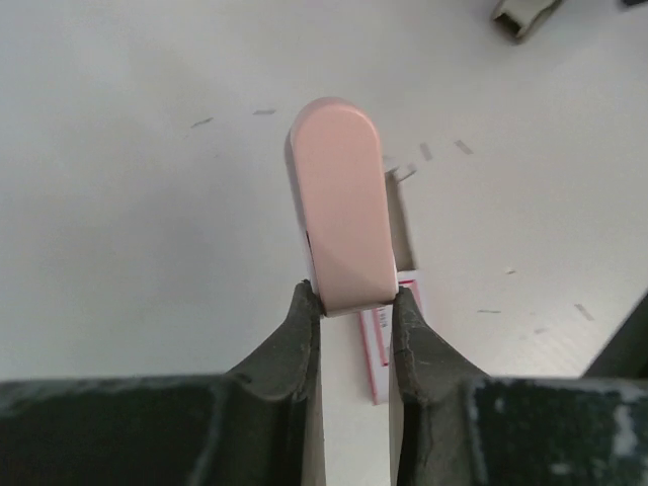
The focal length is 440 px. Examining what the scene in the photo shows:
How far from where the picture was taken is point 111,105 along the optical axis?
28.3cm

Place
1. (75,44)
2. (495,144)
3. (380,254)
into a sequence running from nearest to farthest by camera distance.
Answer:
(380,254) → (495,144) → (75,44)

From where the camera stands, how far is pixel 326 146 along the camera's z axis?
11.3 centimetres

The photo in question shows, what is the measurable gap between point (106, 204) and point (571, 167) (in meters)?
0.29

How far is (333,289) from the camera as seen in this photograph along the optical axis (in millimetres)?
126

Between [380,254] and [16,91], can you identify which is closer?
[380,254]

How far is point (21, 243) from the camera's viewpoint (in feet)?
0.86

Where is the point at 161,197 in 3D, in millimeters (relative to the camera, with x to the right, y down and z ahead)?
(-95, -27, 268)

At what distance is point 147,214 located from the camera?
26.5cm

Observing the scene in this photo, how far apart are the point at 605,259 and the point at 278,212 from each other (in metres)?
0.20

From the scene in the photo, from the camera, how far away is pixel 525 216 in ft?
0.85

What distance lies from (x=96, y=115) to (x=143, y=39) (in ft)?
0.20

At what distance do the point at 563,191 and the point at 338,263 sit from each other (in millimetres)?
207

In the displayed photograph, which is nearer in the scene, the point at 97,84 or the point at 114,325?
the point at 114,325

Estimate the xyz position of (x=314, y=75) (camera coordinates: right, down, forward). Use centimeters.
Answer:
(-0.6, -10.9, 28.6)

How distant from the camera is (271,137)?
10.86 inches

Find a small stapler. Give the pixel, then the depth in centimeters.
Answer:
(339, 203), 11.7 centimeters

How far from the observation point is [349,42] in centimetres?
29.1
